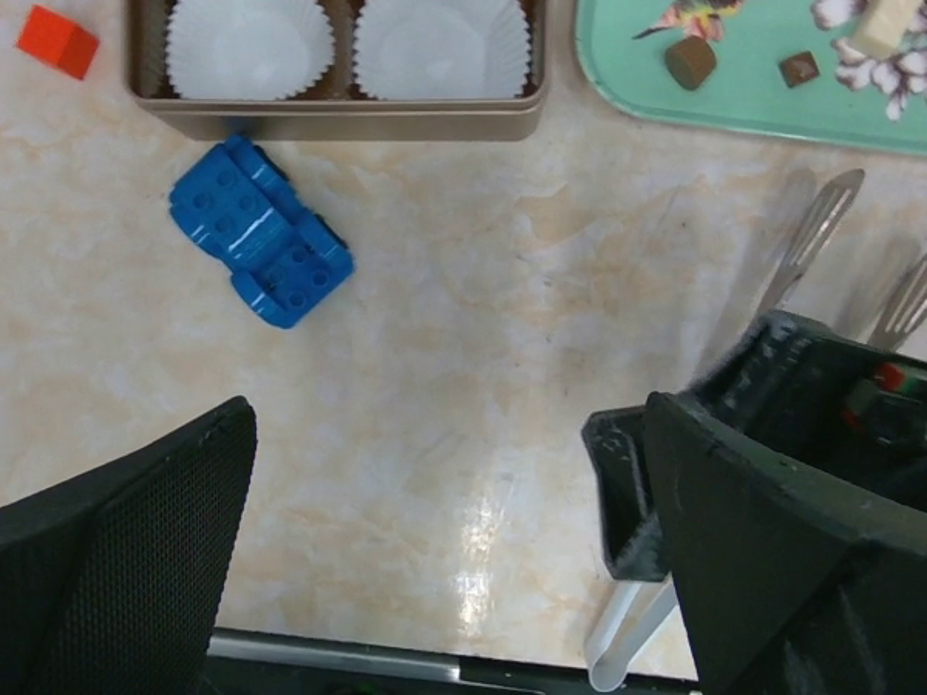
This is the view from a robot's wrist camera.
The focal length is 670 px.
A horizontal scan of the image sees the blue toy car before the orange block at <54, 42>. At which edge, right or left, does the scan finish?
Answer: left
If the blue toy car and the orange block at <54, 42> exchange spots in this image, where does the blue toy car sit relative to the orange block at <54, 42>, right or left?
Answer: left
